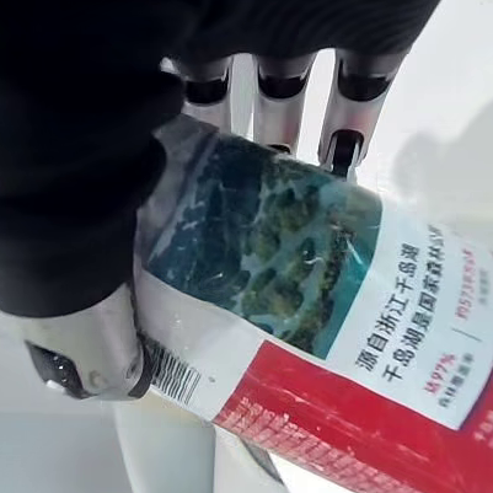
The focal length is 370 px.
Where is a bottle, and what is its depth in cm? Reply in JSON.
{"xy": [327, 325], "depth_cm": 7.2}
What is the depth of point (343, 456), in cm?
7.8
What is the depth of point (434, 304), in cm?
7.4
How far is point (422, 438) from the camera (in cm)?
7.2
